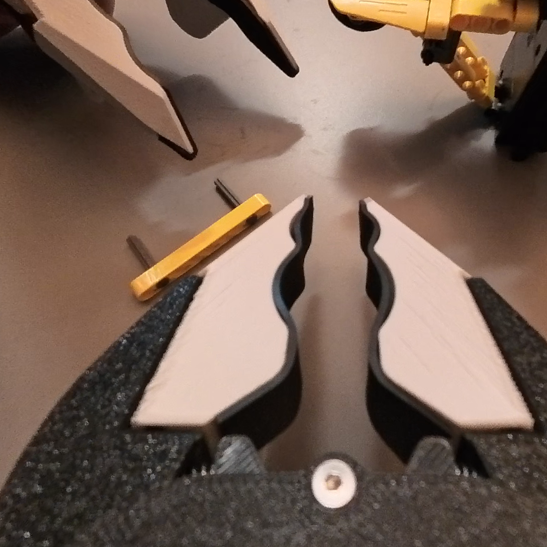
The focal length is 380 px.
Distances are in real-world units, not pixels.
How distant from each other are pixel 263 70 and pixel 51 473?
0.22 m

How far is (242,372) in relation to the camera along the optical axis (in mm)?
76

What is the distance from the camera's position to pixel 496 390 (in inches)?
2.53

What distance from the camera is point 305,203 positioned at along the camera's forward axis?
0.13 meters

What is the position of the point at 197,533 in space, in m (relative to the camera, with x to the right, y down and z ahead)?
(-0.008, 0.031, 0.053)

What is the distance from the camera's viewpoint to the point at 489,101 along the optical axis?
6.96 inches

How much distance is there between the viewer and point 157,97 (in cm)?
15.6

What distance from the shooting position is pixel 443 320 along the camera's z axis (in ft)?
0.26

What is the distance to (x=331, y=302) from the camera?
0.17 m

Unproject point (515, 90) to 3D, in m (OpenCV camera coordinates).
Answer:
(0.116, -0.087, 0.158)

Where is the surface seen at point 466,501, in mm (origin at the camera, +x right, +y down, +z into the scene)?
(26, 30, 49)

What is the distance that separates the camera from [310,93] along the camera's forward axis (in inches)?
8.36

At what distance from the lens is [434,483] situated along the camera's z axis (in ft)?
0.17
